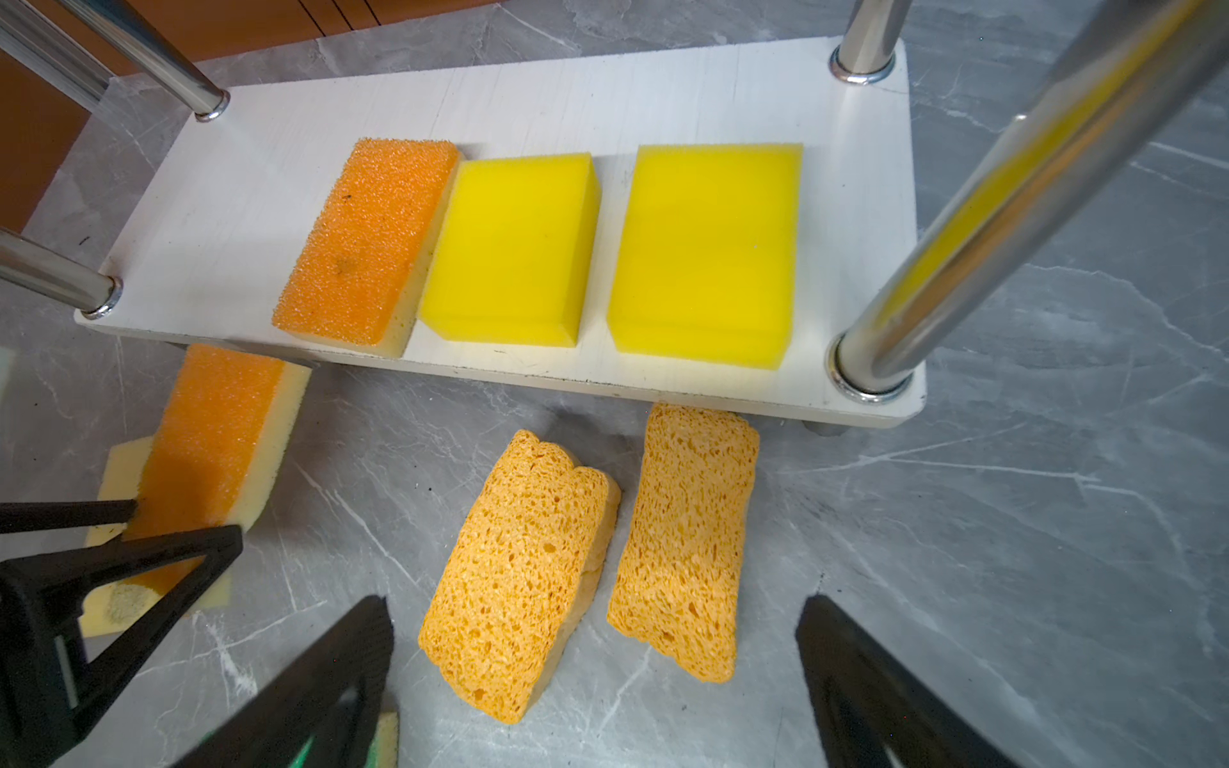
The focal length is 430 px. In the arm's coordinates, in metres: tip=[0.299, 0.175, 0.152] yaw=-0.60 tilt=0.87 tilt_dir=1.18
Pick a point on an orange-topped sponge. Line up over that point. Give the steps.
Orange-topped sponge: pixel (352, 292)
Spot straight below the gripper: (652, 583)
Gap right in the image ≈ -0.138 m
Gap up in the image ≈ 0.127 m
Image right, in the arm's axes = (cos(yaw), sin(yaw)) = (cos(-0.60), sin(-0.60)) = (0.825, -0.565)
Image up, in the arm's axes = (-sin(yaw), cos(yaw)) = (0.565, 0.825)
Move = gap right × image right + gap up × image up = -0.138 × (0.825, -0.565) + 0.127 × (0.565, 0.825) = (-0.042, 0.183) m
Goal = tip + move = (0.299, 0.175) + (-0.042, 0.183) = (0.257, 0.358) m
Distance to move = √((-0.042)² + 0.183²) = 0.188 m
Lined up before moving (within 0.02 m)? 0.188 ≥ 0.02, so no
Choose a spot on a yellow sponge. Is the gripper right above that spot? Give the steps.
Yellow sponge: pixel (701, 297)
Spot straight below the gripper: (652, 583)
Gap right in the image ≈ 0.032 m
Gap up in the image ≈ 0.099 m
Image right, in the arm's axes = (cos(yaw), sin(yaw)) = (cos(-0.60), sin(-0.60)) = (0.825, -0.565)
Image up, in the arm's axes = (-sin(yaw), cos(yaw)) = (0.565, 0.825)
Move = gap right × image right + gap up × image up = 0.032 × (0.825, -0.565) + 0.099 × (0.565, 0.825) = (0.082, 0.064) m
Goal = tip + move = (0.299, 0.175) + (0.082, 0.064) = (0.381, 0.239) m
Distance to move = √(0.082² + 0.064²) = 0.104 m
Lined up (within 0.02 m)? 0.104 ≥ 0.02, so no
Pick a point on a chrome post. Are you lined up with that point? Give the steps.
Chrome post: pixel (941, 283)
Spot straight below the gripper: (652, 583)
Gap right in the image ≈ 0.087 m
Gap up in the image ≈ 0.071 m
Image right, in the arm's axes = (cos(yaw), sin(yaw)) = (cos(-0.60), sin(-0.60)) = (0.825, -0.565)
Image up, in the arm's axes = (-sin(yaw), cos(yaw)) = (0.565, 0.825)
Move = gap right × image right + gap up × image up = 0.087 × (0.825, -0.565) + 0.071 × (0.565, 0.825) = (0.112, 0.009) m
Goal = tip + move = (0.299, 0.175) + (0.112, 0.009) = (0.411, 0.184) m
Distance to move = √(0.112² + 0.009²) = 0.112 m
Lined up (within 0.02 m)? 0.112 ≥ 0.02, so no
